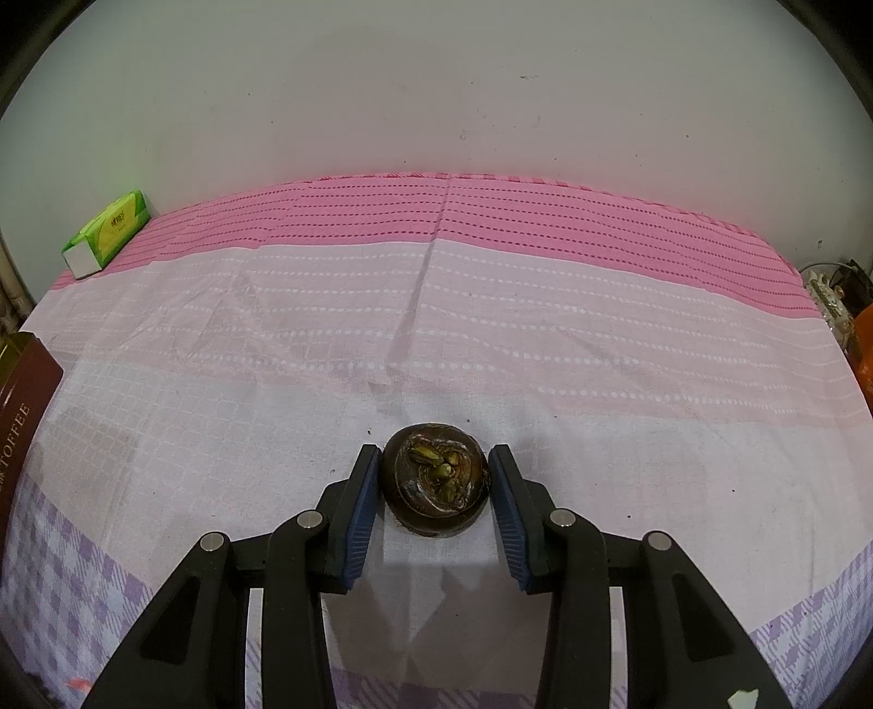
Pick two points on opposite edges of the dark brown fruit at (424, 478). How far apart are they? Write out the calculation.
Real size ≈ 3.4 cm
Edge pixels: (380, 476), (489, 483)
Size in pixels = √((489 − 380)² + (483 − 476)²) = 109 px
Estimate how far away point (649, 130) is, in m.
0.231
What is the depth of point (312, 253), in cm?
22.2
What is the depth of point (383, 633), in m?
0.083
